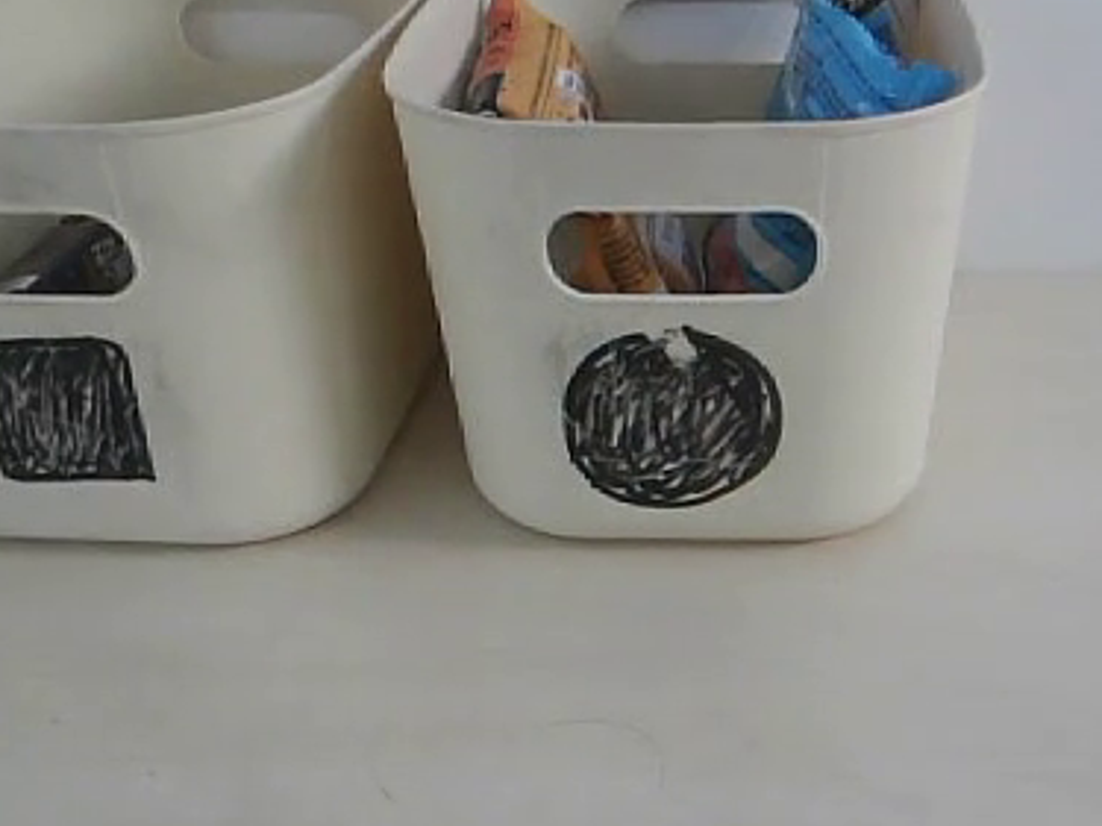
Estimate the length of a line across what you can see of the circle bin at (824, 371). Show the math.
Real span ≈ 15.7 cm
Edge pixels: (430, 246), (956, 246)
Span in pixels = 956 − 430 = 526 px
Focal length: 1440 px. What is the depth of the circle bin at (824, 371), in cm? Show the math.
Distance from the camera = focal length × real span ÷ span in pixels = 1440 × 15.7 ÷ 526 = 43.0 cm
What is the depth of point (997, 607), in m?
0.460
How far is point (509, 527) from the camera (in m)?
0.498
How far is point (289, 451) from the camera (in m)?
0.467
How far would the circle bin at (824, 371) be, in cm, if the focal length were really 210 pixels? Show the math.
Distance from the camera = focal length × real span ÷ span in pixels = 210 × 15.7 ÷ 526 = 6.3 cm
